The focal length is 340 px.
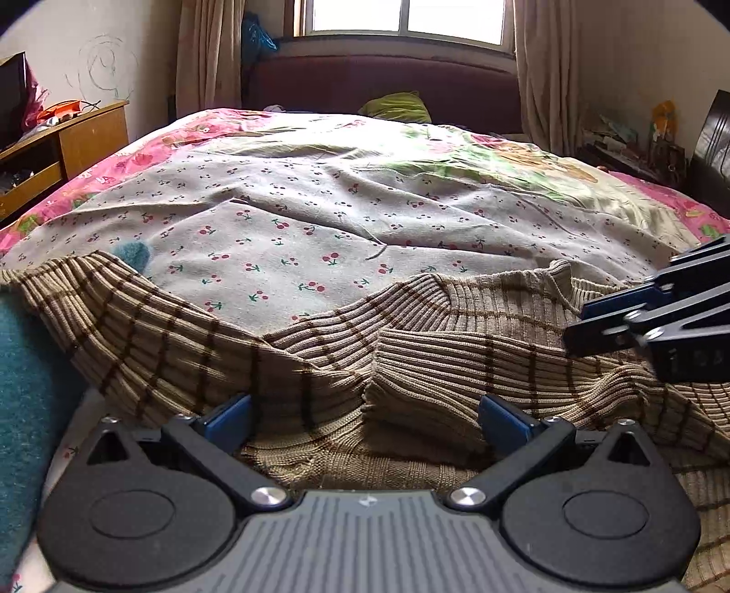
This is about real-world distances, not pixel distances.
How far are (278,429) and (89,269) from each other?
157mm

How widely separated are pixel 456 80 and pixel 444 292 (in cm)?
192.9

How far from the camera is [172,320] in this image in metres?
0.151

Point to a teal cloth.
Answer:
(28, 392)

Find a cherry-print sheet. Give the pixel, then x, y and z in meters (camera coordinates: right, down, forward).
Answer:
(347, 228), at (-0.019, -0.083, 0.312)

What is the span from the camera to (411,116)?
4.940ft

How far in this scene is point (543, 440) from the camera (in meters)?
0.079

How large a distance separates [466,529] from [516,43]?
215.2 cm

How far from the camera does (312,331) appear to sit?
0.606 ft

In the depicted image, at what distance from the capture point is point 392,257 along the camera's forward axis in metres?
0.292

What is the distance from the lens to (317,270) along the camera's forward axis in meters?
0.260

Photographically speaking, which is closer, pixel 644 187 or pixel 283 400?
pixel 283 400

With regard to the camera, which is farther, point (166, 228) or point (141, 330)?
point (166, 228)

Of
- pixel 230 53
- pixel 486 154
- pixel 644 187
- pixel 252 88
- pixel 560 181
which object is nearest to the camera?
pixel 560 181

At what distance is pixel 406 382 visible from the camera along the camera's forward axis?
14.9cm

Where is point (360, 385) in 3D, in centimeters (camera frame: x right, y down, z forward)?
(-0.3, 3.1, 15.2)

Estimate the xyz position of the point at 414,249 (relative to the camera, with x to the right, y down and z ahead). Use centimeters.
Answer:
(4.2, -6.0, 29.7)

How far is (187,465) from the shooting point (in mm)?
72

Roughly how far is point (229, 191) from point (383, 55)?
6.377 feet

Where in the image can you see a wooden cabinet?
[69,146]
